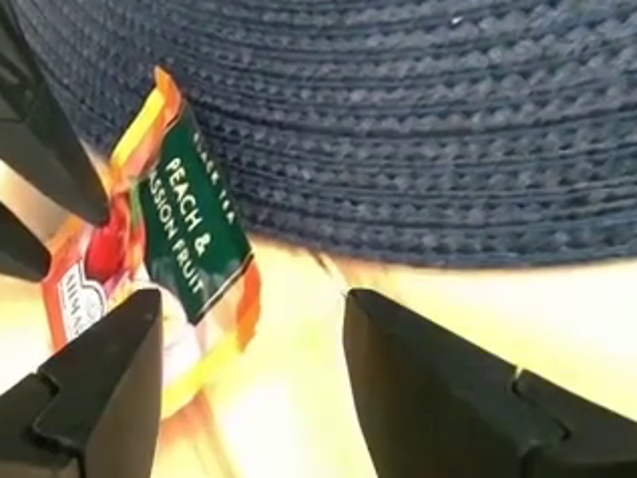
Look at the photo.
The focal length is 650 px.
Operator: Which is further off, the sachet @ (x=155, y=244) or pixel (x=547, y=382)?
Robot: the sachet @ (x=155, y=244)
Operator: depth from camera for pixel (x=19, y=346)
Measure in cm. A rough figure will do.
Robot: 18 centimeters
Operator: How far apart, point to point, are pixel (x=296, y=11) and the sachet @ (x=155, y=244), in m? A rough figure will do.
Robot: 0.06 meters
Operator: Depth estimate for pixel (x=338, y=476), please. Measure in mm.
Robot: 125 millimeters
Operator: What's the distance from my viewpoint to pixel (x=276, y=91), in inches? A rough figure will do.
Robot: 5 inches
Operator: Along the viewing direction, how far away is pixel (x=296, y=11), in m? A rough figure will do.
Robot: 0.13 meters
